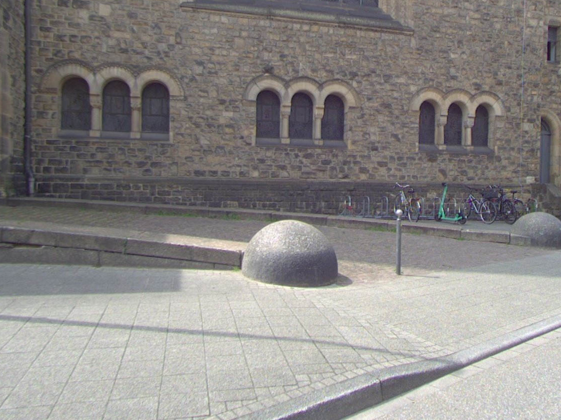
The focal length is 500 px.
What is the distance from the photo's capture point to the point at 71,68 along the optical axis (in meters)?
13.6

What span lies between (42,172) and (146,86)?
353 cm

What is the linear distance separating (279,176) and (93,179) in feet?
16.7

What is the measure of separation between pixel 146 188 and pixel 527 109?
12706mm

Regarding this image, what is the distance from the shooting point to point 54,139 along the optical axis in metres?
13.7

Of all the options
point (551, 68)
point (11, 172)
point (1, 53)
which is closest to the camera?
point (1, 53)

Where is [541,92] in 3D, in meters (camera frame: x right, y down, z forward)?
(9.05, -3.92, 16.35)

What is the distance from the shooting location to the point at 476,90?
52.1ft

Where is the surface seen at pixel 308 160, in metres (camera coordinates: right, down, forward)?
(0.88, -1.45, 14.98)

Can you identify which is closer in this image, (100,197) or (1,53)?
(1,53)

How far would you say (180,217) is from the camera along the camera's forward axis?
11761 millimetres

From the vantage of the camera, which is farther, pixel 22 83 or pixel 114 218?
pixel 22 83

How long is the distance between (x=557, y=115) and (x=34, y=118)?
1741 centimetres

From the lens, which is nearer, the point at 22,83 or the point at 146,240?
the point at 146,240

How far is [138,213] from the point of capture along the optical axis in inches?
473

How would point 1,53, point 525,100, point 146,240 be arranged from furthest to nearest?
point 525,100 → point 1,53 → point 146,240

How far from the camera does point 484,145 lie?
1643 centimetres

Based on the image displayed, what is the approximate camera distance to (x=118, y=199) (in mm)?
13958

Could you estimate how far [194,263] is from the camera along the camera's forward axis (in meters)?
6.90

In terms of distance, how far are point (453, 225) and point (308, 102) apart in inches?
223

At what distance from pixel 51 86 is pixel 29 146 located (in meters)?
1.62

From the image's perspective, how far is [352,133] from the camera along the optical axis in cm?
1519

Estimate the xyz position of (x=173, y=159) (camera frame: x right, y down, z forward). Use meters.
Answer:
(-2.98, -1.37, 14.24)
